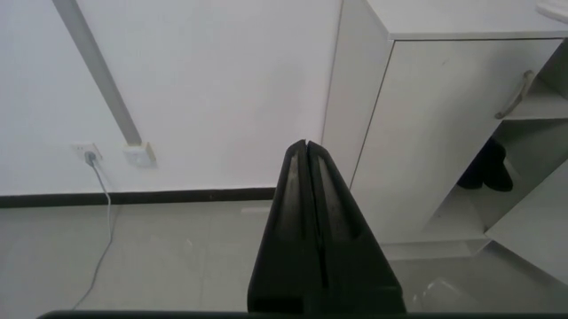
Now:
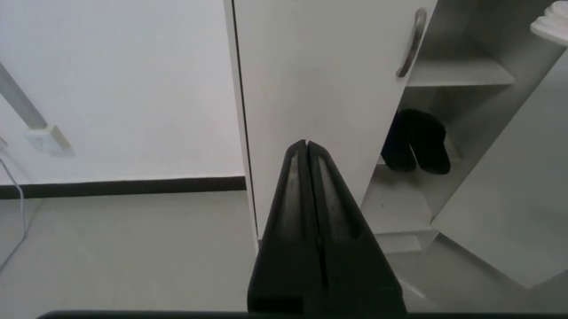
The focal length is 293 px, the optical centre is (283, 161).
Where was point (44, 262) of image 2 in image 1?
[134, 263]
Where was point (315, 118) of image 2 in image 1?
[421, 150]
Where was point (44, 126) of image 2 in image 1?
[140, 143]
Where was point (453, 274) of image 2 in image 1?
[501, 278]
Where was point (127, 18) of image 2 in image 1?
[238, 55]
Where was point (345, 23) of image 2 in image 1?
[470, 83]
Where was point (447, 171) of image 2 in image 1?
[510, 188]
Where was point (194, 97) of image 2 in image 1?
[279, 119]
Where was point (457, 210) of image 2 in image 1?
[514, 222]
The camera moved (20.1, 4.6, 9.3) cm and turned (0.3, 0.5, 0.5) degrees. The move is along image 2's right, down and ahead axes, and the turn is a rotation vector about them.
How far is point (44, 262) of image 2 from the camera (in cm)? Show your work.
Same point in image 1: (134, 263)
Lens distortion: small
Without the rotation = (134, 263) rotated by (-0.3, -0.5, -0.5) degrees = (131, 267)
Parallax in x = 131 - 44 = 87 px
Pixels from centre = 131 - 283 = -152 px
Depth = (focal length * move right - pixels from centre * move ahead) / parallax = (293 * 20.1 - (-152) * 9.3) / 87 = (5889.3 - (-1413.6)) / 87 = 7302.9 / 87 = 83.9 cm
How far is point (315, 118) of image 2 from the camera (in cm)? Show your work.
Same point in image 1: (421, 150)
Lens distortion: small
Without the rotation = (421, 150) rotated by (-0.3, -0.5, -0.5) degrees = (418, 150)
Parallax in x = 418 - 315 = 103 px
Pixels from centre = 418 - 283 = 135 px
Depth = (focal length * move right - pixels from centre * move ahead) / parallax = (293 * 20.1 - 135 * 9.3) / 103 = (5889.3 - 1255.5) / 103 = 4633.8 / 103 = 45.0 cm
